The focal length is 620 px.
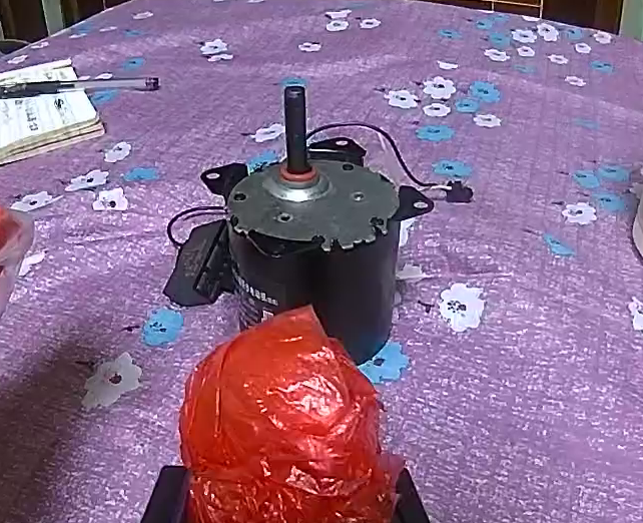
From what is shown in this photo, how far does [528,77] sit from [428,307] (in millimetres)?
296

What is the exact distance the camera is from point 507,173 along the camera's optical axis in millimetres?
327

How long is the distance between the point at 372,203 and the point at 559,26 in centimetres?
48.0

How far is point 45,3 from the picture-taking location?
152.6cm

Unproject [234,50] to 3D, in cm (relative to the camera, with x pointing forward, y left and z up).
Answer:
(49.3, 7.0, 17.8)

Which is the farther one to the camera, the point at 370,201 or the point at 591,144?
the point at 591,144

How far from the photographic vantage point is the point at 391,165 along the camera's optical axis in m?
0.33

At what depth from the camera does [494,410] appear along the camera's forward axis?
0.638ft

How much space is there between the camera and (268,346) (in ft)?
0.37

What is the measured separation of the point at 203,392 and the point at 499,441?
111 mm

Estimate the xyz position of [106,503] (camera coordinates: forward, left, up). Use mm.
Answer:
(163, 63, -70)

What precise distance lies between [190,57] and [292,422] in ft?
1.46

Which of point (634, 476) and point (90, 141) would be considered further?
point (90, 141)

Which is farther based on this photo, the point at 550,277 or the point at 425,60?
the point at 425,60

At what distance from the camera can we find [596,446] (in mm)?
179

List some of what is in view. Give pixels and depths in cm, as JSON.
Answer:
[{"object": "red plastic bag", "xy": [284, 469], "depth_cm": 9.8}, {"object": "purple flowered tablecloth", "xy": [615, 439], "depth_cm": 18.0}, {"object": "hard metal motor", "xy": [309, 248], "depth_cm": 18.1}]

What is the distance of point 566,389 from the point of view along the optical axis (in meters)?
0.20

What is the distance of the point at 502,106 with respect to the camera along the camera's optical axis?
403 millimetres
